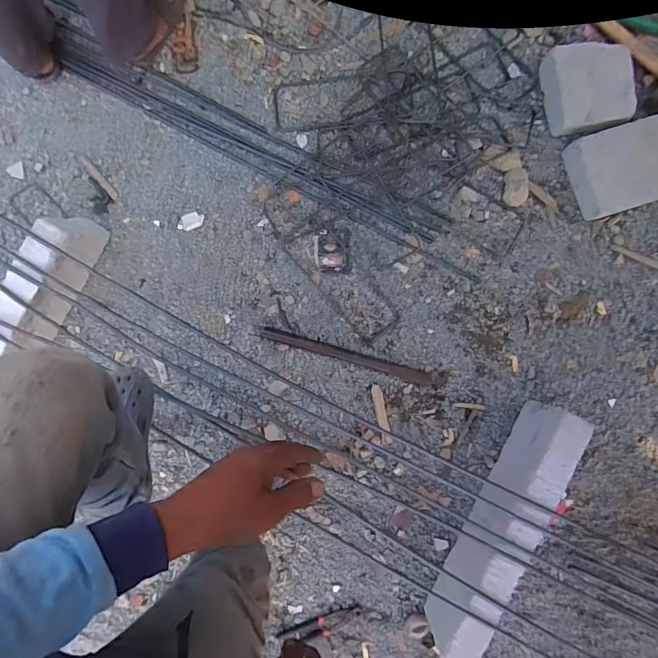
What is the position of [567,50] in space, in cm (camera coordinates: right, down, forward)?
(59.1, -69.0, 108.9)

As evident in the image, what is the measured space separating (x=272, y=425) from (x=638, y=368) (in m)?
0.948

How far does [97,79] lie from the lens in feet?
3.694

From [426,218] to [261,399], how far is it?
624mm

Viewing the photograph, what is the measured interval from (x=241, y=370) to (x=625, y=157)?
1095 mm

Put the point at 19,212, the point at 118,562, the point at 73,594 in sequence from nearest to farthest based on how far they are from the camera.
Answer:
1. the point at 73,594
2. the point at 118,562
3. the point at 19,212

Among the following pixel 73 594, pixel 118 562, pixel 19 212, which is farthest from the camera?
pixel 19 212

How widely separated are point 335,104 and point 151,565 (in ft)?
3.681

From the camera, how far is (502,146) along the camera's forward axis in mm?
1142

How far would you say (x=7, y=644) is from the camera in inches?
10.11

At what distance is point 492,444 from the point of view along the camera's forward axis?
3.633 feet

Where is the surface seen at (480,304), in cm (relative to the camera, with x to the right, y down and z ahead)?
(39.0, -6.3, 113.3)

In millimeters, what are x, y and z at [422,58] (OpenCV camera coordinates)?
(244, -704, 1145)

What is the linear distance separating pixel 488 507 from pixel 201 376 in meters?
0.766

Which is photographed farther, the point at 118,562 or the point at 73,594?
the point at 118,562

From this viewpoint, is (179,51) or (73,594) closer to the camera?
(73,594)

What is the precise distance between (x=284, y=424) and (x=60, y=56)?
108.8cm

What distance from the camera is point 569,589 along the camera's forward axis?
1090 mm

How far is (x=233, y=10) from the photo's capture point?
1.153 metres

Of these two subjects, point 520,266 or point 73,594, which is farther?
point 520,266

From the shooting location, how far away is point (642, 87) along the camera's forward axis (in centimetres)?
115.8

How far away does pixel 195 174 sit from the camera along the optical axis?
3.683 ft

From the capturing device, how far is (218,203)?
112.2 cm
